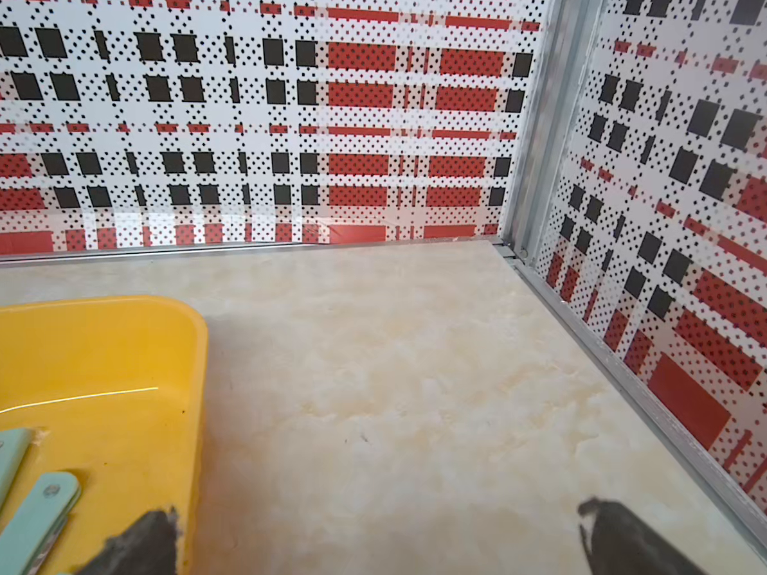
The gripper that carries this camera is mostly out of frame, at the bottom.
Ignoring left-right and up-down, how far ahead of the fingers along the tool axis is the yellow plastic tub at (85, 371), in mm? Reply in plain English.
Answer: The remaining forward travel before the fingers are even with the yellow plastic tub at (85, 371) is 161mm.
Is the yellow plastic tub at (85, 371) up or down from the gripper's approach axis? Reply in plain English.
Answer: In the end effector's frame, the vertical direction toward the yellow plastic tub at (85, 371) is down.
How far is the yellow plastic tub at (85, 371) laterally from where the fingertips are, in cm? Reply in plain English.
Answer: The lateral shift required before the jaws line up with the yellow plastic tub at (85, 371) is 18.6cm to the left.
